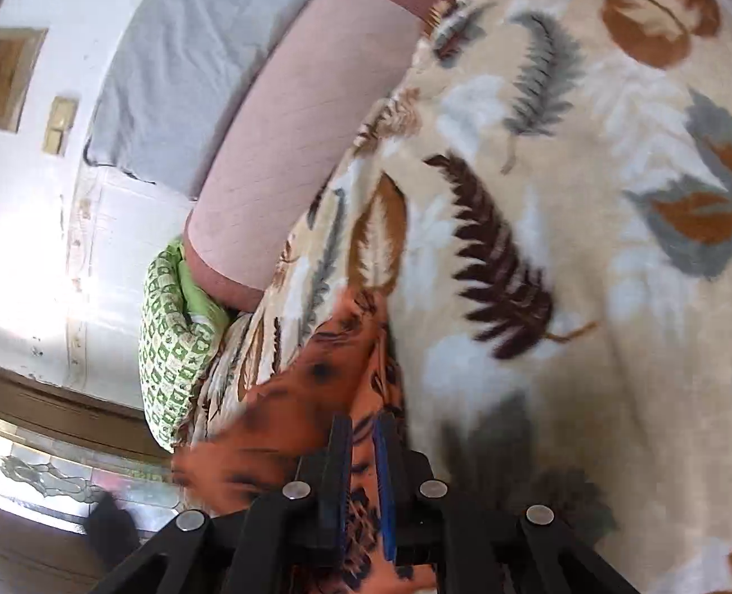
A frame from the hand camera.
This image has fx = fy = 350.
<question>Which of pixel [146, 465] and pixel [544, 251] is the camera farther from?</question>
<answer>pixel [146, 465]</answer>
<question>Out of pixel [476, 151] and pixel [462, 92], which is closer in?</question>
<answer>pixel [476, 151]</answer>
<question>Between pixel [436, 378] and pixel [493, 441], which is nearer the lens?</question>
<answer>pixel [493, 441]</answer>
<question>What's the distance between pixel [476, 151] and pixel [544, 251]?</question>
<answer>about 11.8 centimeters</answer>
<question>What distance is pixel [519, 310] from the camera at?</question>
<answer>about 17.6 centimeters</answer>
<question>Please compute the straight-line distance between pixel [519, 310] and pixel [436, 378].</question>
<answer>about 6.4 centimeters</answer>
<question>Estimate the true distance between pixel [146, 465] and pixel [462, 92].</question>
<answer>about 148.5 centimeters</answer>
